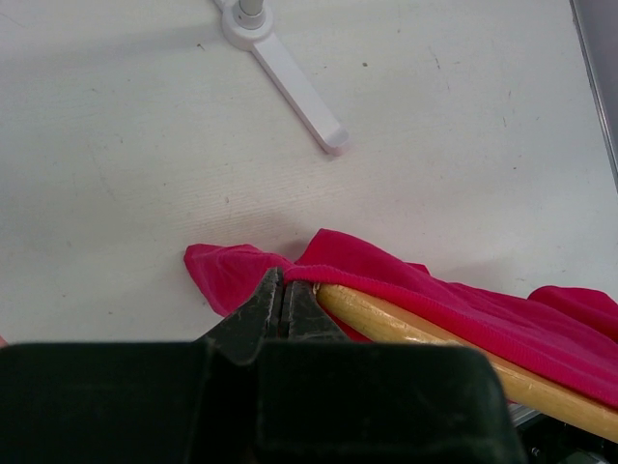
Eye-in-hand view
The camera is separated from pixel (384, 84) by 0.50 m.
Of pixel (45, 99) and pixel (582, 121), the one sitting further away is pixel (582, 121).
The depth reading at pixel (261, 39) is 0.43 m.
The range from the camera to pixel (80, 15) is 0.40 m.
